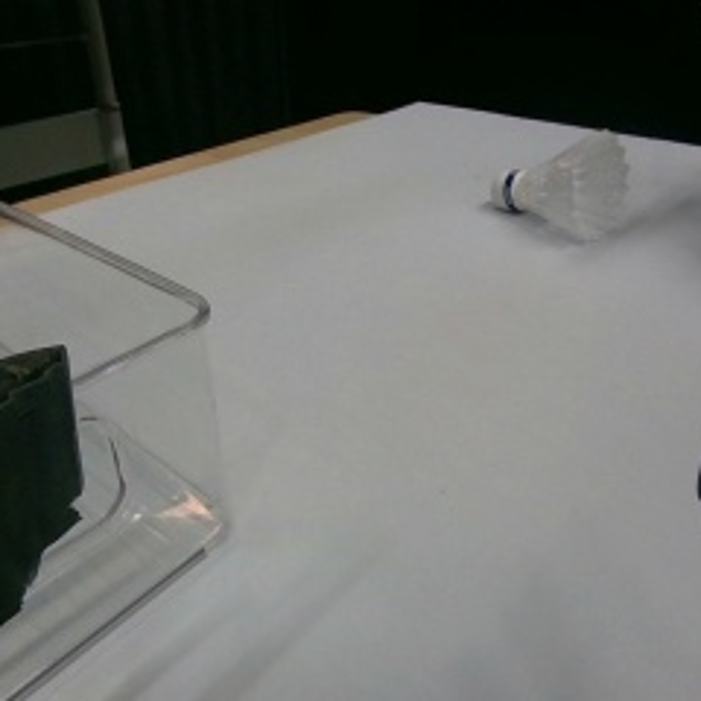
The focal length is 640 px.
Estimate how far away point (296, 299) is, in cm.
32.6
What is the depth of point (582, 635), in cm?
16.8
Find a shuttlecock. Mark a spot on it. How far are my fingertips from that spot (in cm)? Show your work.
Where the fingertips would meet: at (384, 393), depth ≈ 11.4 cm
Shuttlecock: at (571, 182), depth ≈ 37.9 cm
Ahead = object depth − fingertip depth = 37.9 − 11.4 = 26.5 cm
Right of the fingertips ≈ 13.5 cm
Down from the fingertips ≈ -10.9 cm
Total distance = √(ahead² + right² + down²) = √(26.5² + 13.5² + (-10.9)²) = 31.7 cm
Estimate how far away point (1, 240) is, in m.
0.235
